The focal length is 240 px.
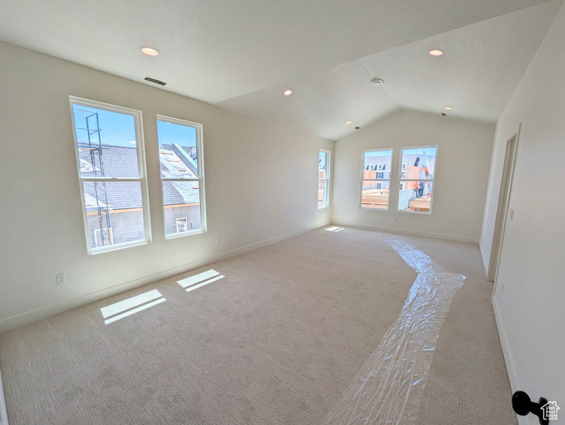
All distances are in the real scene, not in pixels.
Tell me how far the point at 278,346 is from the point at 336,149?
5.89 metres

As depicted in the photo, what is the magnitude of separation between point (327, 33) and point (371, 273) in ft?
9.96

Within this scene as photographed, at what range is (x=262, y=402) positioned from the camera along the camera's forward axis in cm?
156

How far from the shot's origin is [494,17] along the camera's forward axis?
1688 mm

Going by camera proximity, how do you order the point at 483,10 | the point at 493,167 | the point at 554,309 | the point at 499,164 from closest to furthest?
the point at 554,309
the point at 483,10
the point at 499,164
the point at 493,167

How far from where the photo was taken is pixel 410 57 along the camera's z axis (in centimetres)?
290

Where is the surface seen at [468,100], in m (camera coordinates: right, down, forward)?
(2.92, -1.75, 3.81)

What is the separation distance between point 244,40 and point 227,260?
3.14m

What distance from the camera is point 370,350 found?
2.01 meters

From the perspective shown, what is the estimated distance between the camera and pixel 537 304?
1.42 m

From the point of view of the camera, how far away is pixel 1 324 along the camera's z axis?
2.21m

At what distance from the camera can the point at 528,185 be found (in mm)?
1911

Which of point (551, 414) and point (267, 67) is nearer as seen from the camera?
point (551, 414)

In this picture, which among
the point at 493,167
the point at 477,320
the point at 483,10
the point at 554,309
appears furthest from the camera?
the point at 493,167

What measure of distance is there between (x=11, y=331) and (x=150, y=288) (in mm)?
1202

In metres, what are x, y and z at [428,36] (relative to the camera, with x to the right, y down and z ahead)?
(1.12, -1.35, 1.86)

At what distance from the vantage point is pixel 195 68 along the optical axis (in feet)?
8.51

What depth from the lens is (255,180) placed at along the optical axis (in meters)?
4.64

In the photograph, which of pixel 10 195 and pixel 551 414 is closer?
pixel 551 414

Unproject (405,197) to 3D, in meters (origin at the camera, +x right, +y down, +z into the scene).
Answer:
(3.09, -0.37, 6.11)

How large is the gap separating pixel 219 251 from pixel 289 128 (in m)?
3.01

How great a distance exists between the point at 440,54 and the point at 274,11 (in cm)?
200

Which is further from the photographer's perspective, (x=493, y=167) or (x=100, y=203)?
(x=493, y=167)
